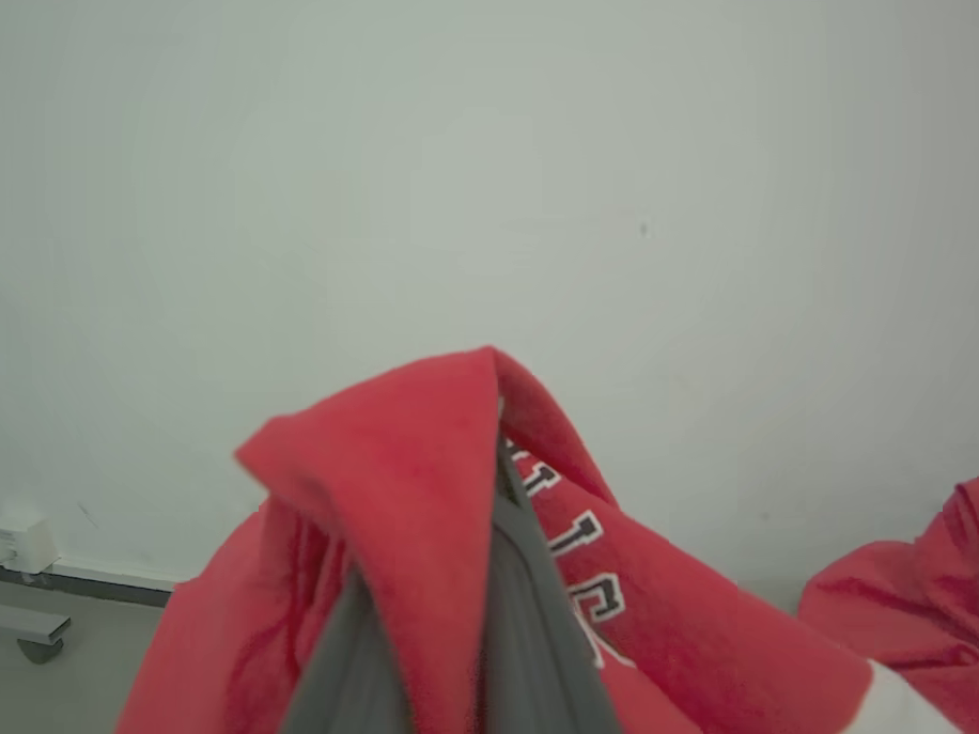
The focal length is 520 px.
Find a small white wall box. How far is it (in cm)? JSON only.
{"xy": [24, 543], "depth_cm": 86.8}
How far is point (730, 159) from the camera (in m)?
0.499
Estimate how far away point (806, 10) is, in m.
0.446
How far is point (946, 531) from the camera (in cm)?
28.9
